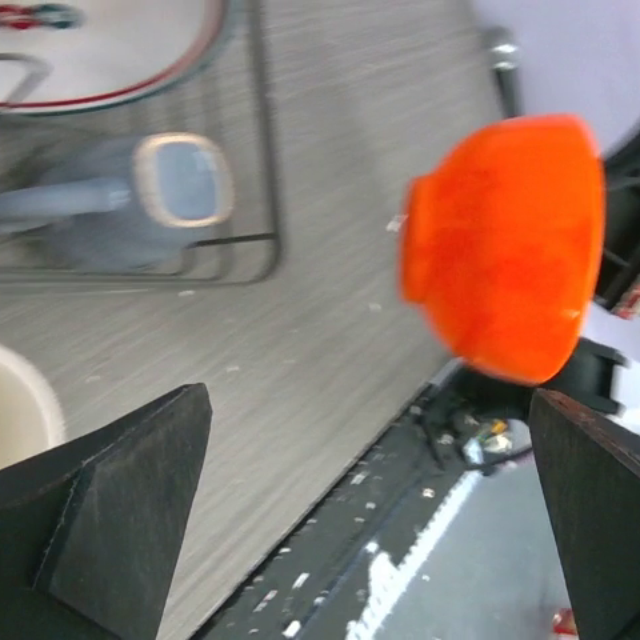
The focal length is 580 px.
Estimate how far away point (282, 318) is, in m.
0.437
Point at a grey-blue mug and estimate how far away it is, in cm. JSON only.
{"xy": [131, 200], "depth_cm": 24.5}
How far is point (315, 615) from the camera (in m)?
0.438
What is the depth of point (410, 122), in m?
0.577
